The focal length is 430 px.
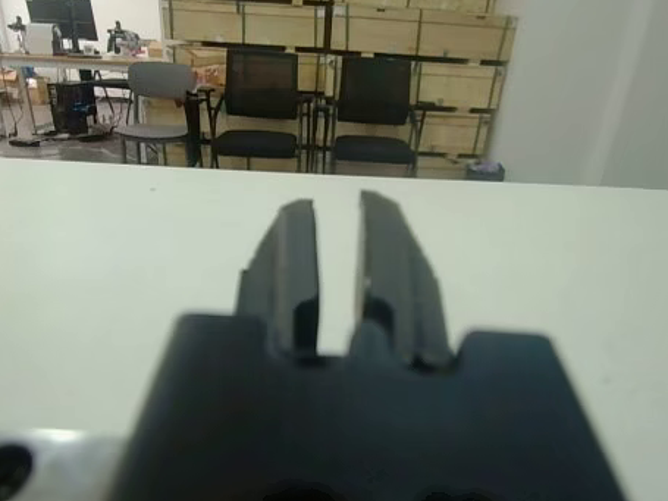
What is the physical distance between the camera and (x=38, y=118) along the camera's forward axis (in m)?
3.337

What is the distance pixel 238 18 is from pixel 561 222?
2.675 metres

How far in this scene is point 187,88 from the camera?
220.7cm

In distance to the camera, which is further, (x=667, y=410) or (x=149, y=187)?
(x=149, y=187)

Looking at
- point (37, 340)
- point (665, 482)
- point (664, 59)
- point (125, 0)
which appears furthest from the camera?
point (125, 0)

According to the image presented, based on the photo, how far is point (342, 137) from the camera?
2484 millimetres

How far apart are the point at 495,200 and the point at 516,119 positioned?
2372mm

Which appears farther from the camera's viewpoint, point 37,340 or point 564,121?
point 564,121

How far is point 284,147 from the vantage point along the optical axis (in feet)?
7.374

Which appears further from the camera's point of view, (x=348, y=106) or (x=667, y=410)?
(x=348, y=106)

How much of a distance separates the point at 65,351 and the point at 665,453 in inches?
13.35

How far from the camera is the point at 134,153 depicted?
8.091 feet

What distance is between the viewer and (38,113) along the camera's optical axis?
131.19 inches

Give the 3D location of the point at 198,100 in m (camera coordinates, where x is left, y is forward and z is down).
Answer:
(0.685, 2.188, -0.761)

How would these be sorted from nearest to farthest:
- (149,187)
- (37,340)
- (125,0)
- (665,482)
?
1. (665,482)
2. (37,340)
3. (149,187)
4. (125,0)

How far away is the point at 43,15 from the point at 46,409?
3693 millimetres

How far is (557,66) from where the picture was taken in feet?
8.085

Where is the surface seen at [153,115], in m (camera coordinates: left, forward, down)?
(1.025, 2.449, -0.768)

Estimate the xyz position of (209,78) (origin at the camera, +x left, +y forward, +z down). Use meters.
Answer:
(0.736, 2.539, -1.014)

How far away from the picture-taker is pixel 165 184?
1.869 feet

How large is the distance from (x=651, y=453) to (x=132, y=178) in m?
0.608

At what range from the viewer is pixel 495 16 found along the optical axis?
255.7 centimetres

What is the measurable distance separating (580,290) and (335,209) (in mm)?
269
